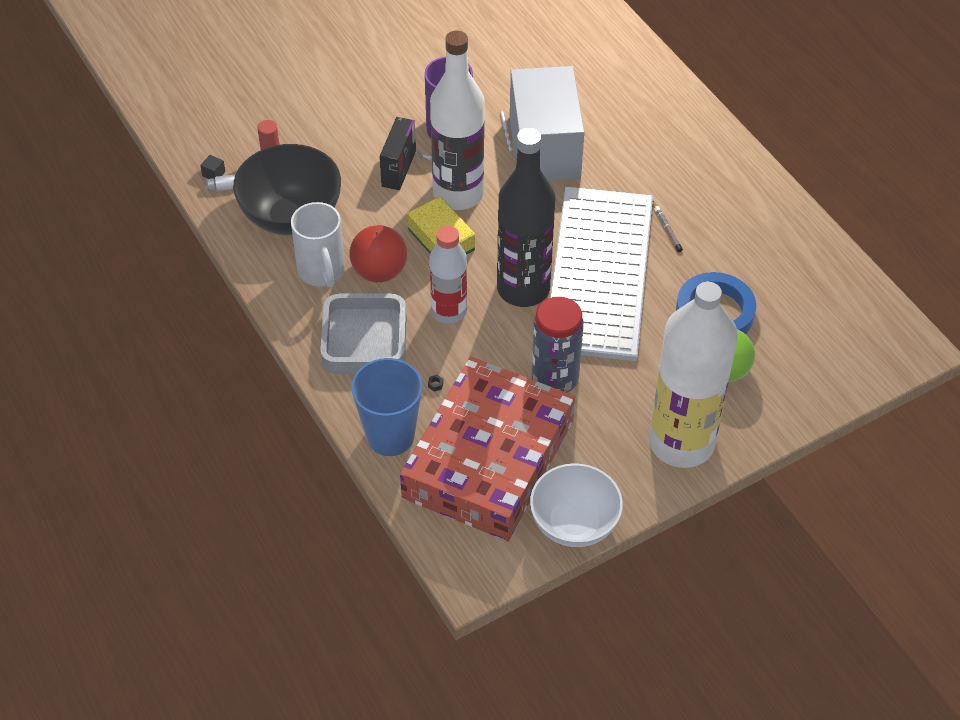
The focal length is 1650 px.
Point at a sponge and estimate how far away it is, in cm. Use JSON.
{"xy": [435, 218], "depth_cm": 237.9}
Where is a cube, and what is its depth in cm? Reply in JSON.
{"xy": [212, 167], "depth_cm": 245.5}
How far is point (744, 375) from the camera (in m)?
2.23
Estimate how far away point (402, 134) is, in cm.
243.8
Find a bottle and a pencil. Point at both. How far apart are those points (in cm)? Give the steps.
Bottle: at (525, 227), depth ≈ 219.5 cm
Pencil: at (667, 227), depth ≈ 240.8 cm
Gap across the image ≈ 21.3 cm
Depth gap = 240.8 − 219.5 = 21.3 cm
Straight-line distance = √(gap across the image² + depth gap²) = √(21.3² + 21.3²) = 30.1 cm
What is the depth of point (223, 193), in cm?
245.7
